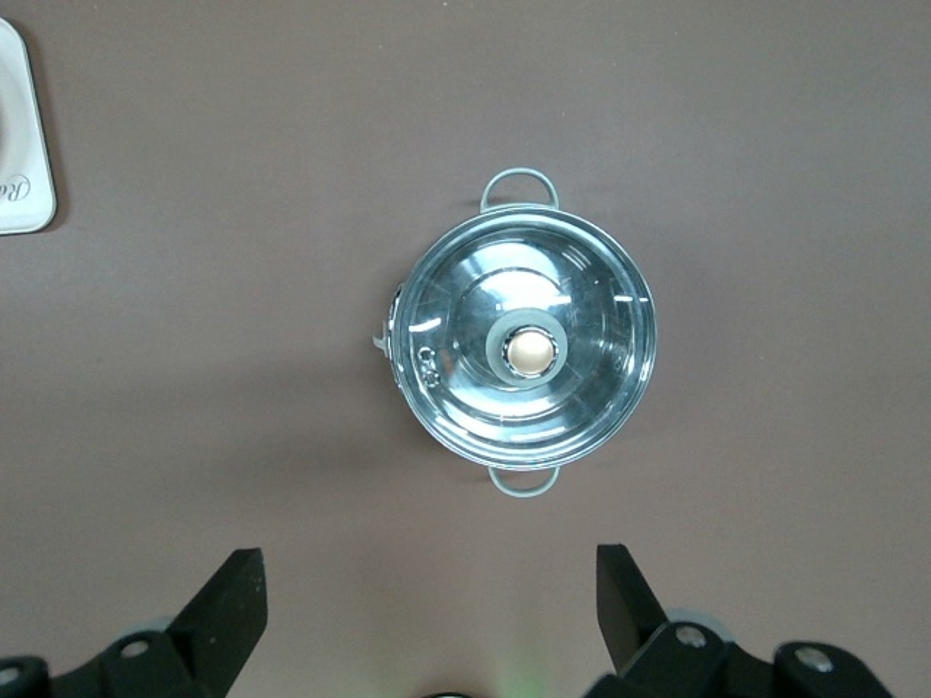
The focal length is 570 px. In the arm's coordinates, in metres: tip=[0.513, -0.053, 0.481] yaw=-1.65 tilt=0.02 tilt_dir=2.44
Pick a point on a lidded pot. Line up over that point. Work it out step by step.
Lidded pot: pixel (527, 349)
Going straight down, the gripper lands at: (460, 353)
Offset right in the image ~ 0.057 m
Offset up in the image ~ 0.020 m
Image right, in the arm's axes = (cos(yaw), sin(yaw)) = (cos(-1.65), sin(-1.65)) = (-0.079, -0.997)
Image up, in the arm's axes = (-sin(yaw), cos(yaw)) = (0.997, -0.079)
Move = offset right * image right + offset up * image up = 0.057 * (-0.079, -0.997) + 0.020 * (0.997, -0.079) = (0.015, -0.058) m
Goal = tip + move = (0.513, -0.053) + (0.015, -0.058) = (0.528, -0.111) m
Distance to move = sqrt(0.015**2 + (-0.058)**2) = 0.060 m
Lined up already (within 0.02 m)? 0.060 >= 0.02, so no
